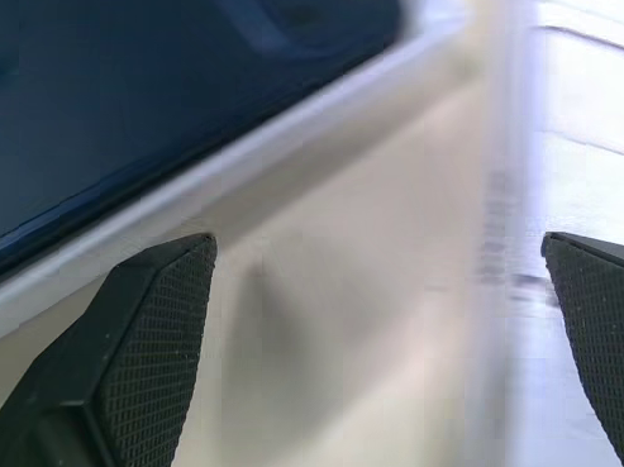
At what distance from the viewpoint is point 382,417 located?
12.4cm

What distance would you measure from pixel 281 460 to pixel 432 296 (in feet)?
0.181

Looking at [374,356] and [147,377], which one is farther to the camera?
[374,356]

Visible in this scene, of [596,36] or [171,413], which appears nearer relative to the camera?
[171,413]

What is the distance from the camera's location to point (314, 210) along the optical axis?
0.441 ft

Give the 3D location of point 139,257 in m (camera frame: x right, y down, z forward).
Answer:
(-0.028, 0.004, 0.082)

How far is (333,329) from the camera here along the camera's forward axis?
12.8cm

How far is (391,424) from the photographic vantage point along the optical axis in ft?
0.404

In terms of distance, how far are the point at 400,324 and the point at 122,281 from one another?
0.078m

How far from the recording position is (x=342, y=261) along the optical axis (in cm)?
13.3

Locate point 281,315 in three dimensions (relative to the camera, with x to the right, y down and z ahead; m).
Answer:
(-0.007, 0.020, 0.127)

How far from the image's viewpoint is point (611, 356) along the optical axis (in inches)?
3.02

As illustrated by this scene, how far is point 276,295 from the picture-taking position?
0.418 ft

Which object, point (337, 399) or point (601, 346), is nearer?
point (601, 346)

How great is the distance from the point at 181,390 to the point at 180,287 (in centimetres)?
1.6

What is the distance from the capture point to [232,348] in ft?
0.400

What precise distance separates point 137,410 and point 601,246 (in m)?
0.079

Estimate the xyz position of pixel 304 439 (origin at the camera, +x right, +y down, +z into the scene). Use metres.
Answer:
(-0.002, 0.049, 0.120)

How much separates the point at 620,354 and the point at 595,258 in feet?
0.053

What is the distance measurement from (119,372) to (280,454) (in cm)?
6.7

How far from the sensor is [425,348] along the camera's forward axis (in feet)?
0.425
